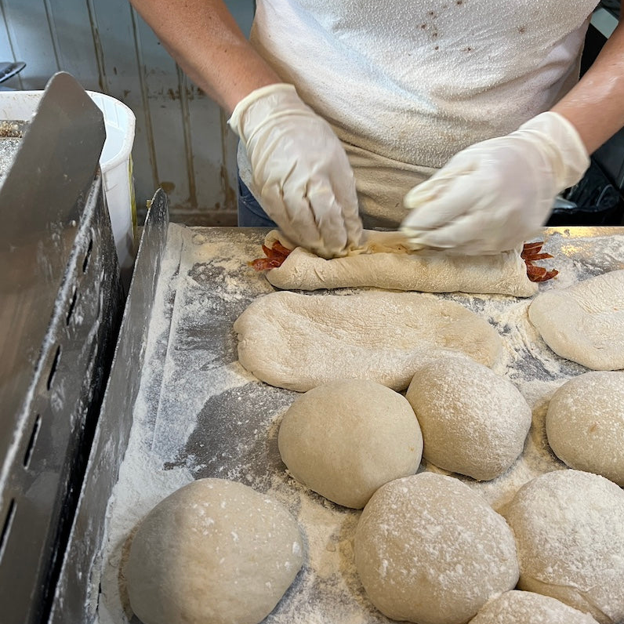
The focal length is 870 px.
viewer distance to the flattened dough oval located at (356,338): 32.0 inches
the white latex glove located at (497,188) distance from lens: 30.6 inches
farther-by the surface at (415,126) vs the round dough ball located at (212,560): 11.1 inches
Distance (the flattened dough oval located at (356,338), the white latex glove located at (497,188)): 7.4 inches
